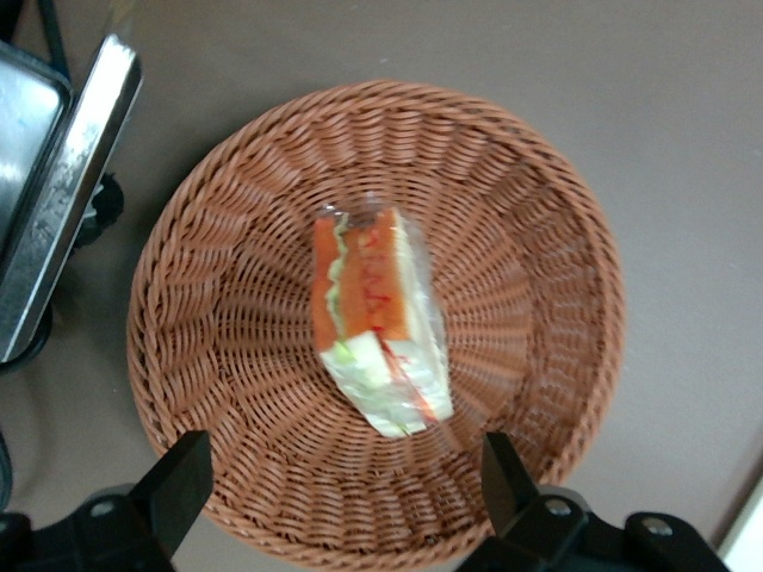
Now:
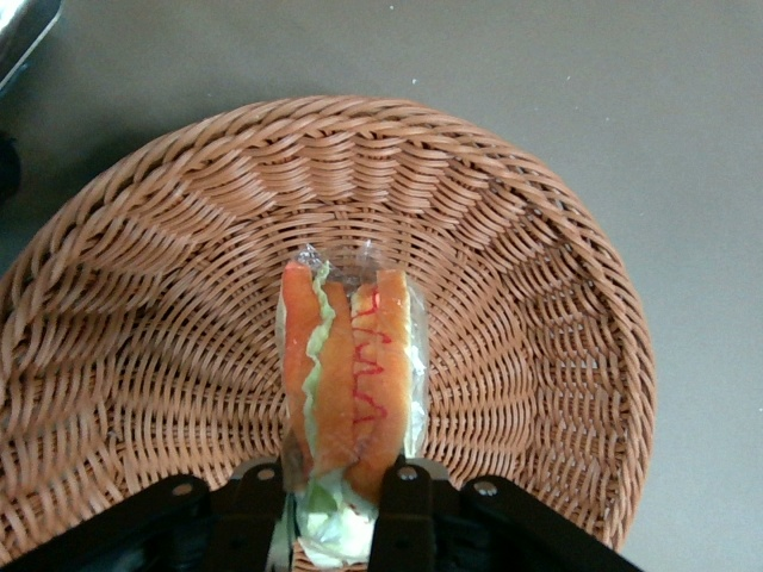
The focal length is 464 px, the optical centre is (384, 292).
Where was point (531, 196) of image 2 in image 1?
[487, 128]
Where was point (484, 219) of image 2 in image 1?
[459, 155]
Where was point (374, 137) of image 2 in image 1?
[362, 112]
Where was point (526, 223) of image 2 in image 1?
[490, 150]
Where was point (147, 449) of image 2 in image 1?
[249, 377]
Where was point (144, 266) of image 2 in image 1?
[219, 243]
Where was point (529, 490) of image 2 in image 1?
[542, 361]
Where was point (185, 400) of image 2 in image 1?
[267, 337]
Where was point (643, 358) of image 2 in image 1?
[602, 233]
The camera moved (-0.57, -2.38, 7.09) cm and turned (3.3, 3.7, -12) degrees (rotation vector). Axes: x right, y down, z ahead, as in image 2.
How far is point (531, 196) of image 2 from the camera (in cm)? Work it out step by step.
In image 1: (487, 128)
Lens distortion: small
With the camera's turn undone = (487, 128) rotated by (-3.3, -3.7, 12) degrees = (483, 180)
Disparity in x = 483 - 531 = -48 px
Pixels from centre = 483 - 384 = 99 px
Depth = (focal length · move right - pixels from centre · move ahead) / disparity = (464 · (-0.57) - 99 · 7.09) / (-48) = (-264.48 - 701.91) / (-48) = -966.39 / (-48) = 20.1 cm
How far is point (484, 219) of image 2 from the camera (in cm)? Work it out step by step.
In image 1: (459, 155)
Lens distortion: small
With the camera's turn undone = (459, 155) rotated by (-3.3, -3.7, 12) degrees = (451, 200)
Disparity in x = 451 - 484 = -33 px
Pixels from centre = 451 - 384 = 67 px
Depth = (focal length · move right - pixels from centre · move ahead) / disparity = (464 · (-0.57) - 67 · 7.09) / (-33) = (-264.48 - 475.03) / (-33) = -739.51 / (-33) = 22.4 cm
